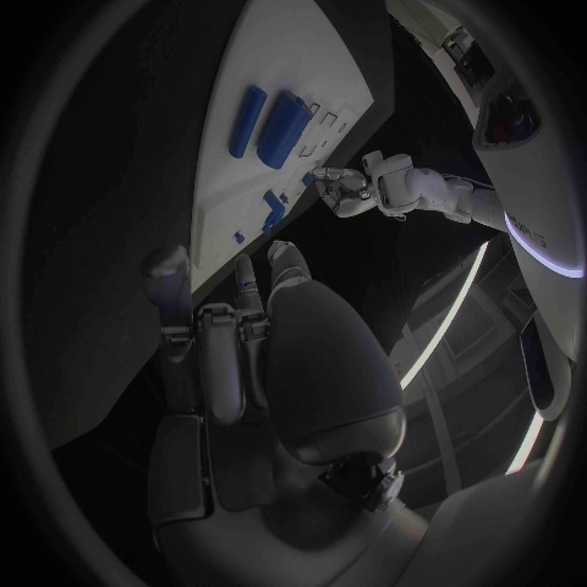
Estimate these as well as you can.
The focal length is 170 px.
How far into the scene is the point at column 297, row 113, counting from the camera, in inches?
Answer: 4.4 inches.
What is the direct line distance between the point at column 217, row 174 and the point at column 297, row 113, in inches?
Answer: 3.5 inches.
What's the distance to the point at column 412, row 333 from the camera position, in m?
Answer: 2.267 meters.
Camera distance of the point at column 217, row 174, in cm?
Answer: 13.9 centimeters.
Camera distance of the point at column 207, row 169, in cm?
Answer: 12.3 centimeters.
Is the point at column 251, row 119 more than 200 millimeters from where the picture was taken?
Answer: No.
